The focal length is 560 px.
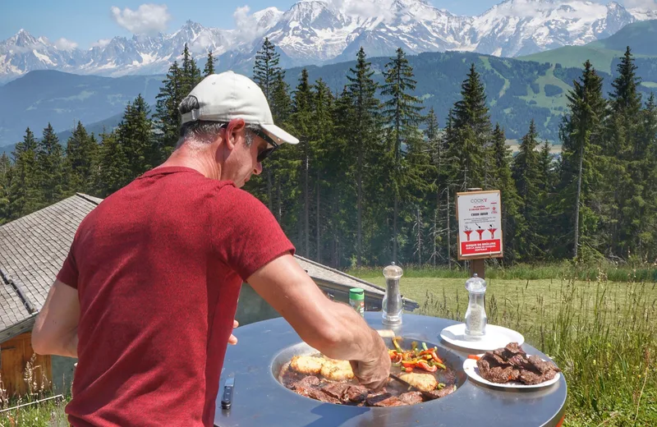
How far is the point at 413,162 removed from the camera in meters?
46.5

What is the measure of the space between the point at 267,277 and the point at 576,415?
14.7 ft

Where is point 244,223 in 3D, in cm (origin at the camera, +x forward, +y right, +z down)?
(149, -22, 3)

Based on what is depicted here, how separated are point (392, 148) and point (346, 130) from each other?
3942 millimetres

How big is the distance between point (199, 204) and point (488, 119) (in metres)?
47.4

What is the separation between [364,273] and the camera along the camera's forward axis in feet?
93.1

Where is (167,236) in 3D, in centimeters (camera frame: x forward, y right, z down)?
(150, -43, 6)

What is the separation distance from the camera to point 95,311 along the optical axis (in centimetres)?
159

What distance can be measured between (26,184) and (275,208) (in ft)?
98.8

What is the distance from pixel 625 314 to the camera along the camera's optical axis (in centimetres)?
552

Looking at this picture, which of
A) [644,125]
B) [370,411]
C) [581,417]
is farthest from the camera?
[644,125]

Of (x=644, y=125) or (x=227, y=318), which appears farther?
(x=644, y=125)

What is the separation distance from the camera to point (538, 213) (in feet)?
165

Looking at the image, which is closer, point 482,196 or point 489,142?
point 482,196

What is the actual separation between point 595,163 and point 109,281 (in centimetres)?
4697

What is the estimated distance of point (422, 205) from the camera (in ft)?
160

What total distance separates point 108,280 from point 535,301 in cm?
1232

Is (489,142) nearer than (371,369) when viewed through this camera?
No

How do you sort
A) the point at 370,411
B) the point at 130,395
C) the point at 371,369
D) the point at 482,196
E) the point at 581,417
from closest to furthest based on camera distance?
the point at 130,395 < the point at 371,369 < the point at 370,411 < the point at 581,417 < the point at 482,196

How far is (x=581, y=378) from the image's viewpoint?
5090 mm

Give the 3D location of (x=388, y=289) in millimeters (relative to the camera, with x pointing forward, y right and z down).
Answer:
(4062, 433, 553)

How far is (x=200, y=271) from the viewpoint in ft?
5.01

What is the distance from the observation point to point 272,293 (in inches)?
60.4
